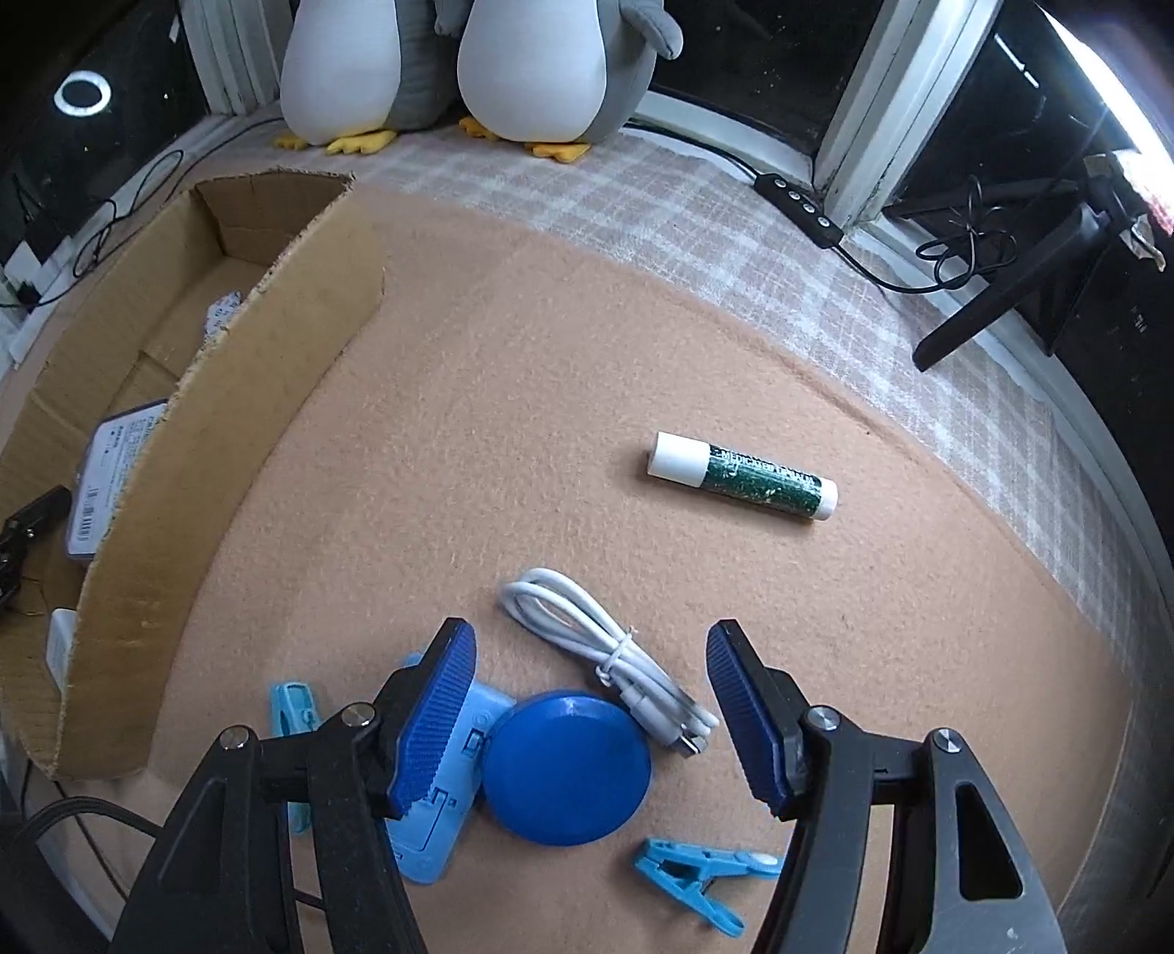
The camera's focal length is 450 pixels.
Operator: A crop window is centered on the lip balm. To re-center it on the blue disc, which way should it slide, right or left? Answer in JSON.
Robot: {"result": "left"}
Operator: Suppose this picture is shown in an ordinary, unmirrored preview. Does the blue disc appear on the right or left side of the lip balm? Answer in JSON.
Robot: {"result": "left"}
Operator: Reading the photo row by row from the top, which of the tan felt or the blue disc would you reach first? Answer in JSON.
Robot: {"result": "the tan felt"}
